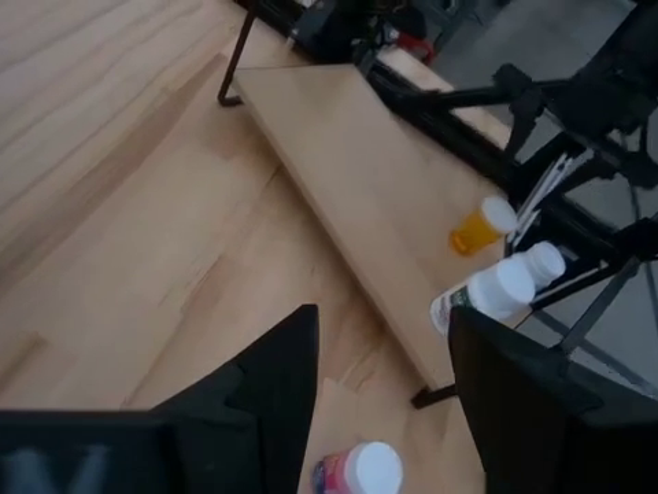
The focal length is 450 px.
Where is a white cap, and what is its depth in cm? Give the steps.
Position in the image: (374, 468)
Opposite edges: (346, 467), (400, 467)
Apparent span = 400 − 346 = 54 px
Physical span ≈ 4.0 cm
Depth = focal length × physical span / apparent span = 450 × 4.0 / 54 = 33.3 cm
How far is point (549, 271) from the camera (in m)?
0.44
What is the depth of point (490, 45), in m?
3.18
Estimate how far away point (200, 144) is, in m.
0.47
